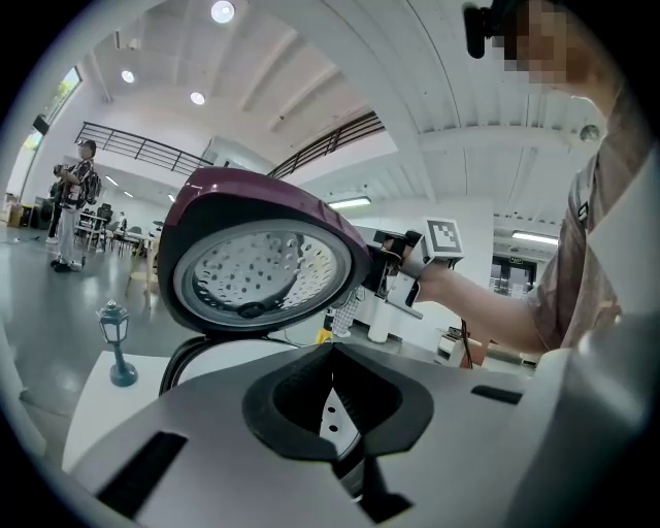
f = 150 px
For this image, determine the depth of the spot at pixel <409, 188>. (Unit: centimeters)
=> 239.9 cm.
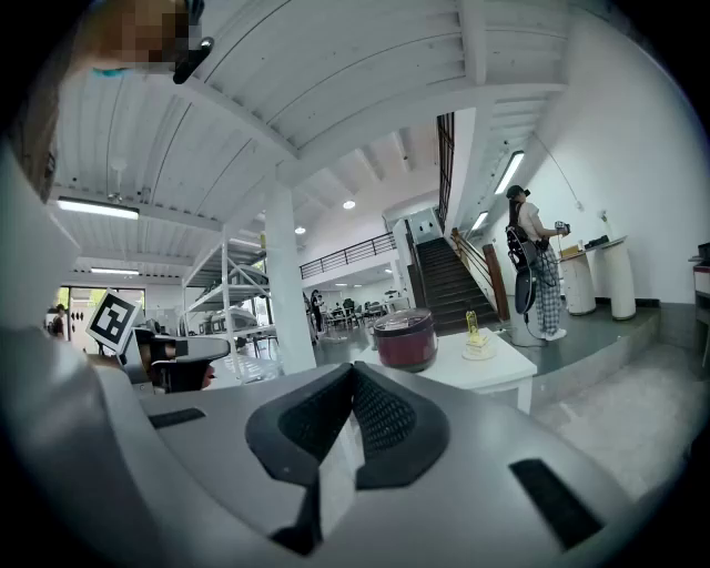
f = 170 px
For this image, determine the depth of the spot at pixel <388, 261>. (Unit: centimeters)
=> 713.4 cm.
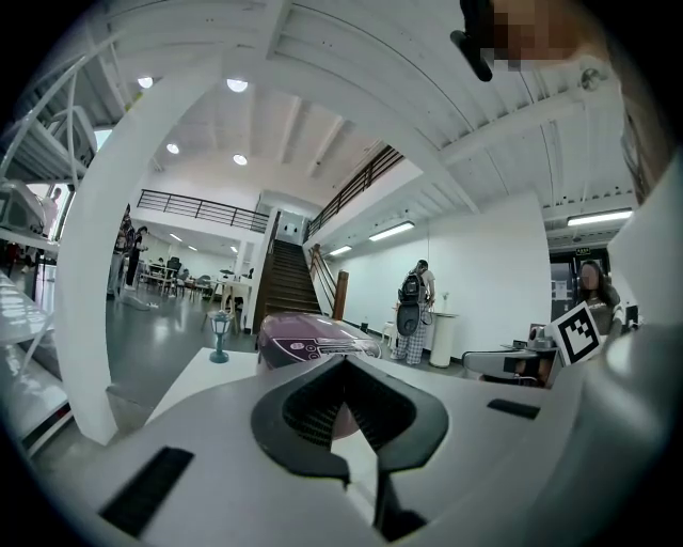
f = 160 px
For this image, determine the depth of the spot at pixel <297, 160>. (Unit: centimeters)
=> 621.0 cm.
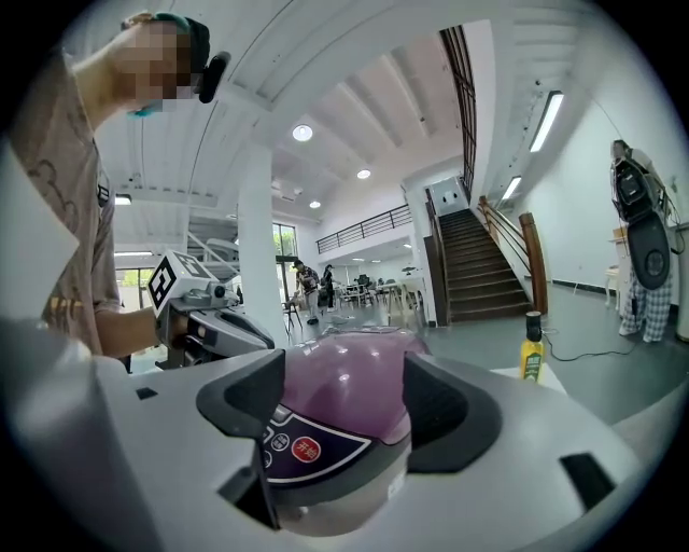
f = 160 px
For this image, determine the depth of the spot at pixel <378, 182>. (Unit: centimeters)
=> 679.8 cm.
